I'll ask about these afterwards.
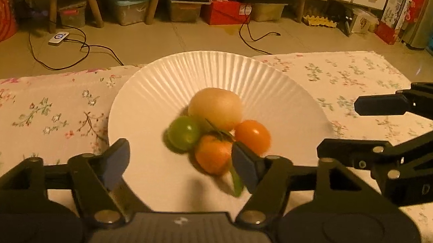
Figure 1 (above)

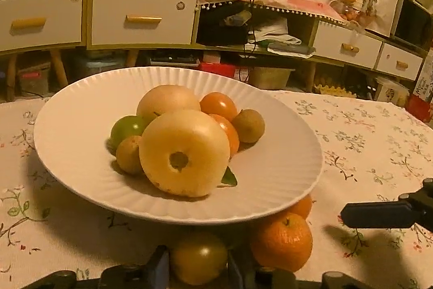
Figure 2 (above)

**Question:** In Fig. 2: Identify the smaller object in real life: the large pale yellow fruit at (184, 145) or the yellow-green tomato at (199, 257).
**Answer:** the yellow-green tomato

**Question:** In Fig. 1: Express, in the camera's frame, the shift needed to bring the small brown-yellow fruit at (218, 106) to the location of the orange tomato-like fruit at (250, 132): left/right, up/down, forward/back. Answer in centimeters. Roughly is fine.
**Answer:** right by 3 centimeters, down by 2 centimeters, back by 0 centimeters

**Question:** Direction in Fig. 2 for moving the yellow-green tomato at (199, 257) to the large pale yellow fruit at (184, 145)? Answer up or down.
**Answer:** up

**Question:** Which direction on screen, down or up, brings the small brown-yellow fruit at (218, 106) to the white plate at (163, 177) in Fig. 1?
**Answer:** down

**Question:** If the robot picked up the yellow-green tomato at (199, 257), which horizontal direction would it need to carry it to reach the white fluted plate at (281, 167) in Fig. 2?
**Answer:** right

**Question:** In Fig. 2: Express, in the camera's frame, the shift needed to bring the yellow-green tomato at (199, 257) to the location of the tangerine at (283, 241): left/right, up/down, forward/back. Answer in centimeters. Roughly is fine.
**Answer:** right by 5 centimeters, up by 0 centimeters, forward by 1 centimeter

